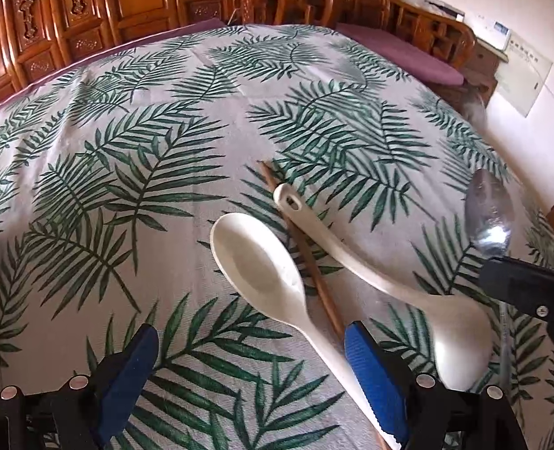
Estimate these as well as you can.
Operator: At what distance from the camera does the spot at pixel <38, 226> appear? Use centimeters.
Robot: about 14.8 cm
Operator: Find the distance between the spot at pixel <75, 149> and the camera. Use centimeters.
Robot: about 19.9 cm
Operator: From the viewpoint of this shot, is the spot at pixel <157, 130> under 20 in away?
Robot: yes
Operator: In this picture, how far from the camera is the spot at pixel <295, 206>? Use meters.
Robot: about 0.163 m
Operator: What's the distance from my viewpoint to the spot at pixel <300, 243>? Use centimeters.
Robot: about 15.5 cm
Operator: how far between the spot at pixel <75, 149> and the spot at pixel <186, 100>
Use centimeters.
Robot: about 12.0 cm
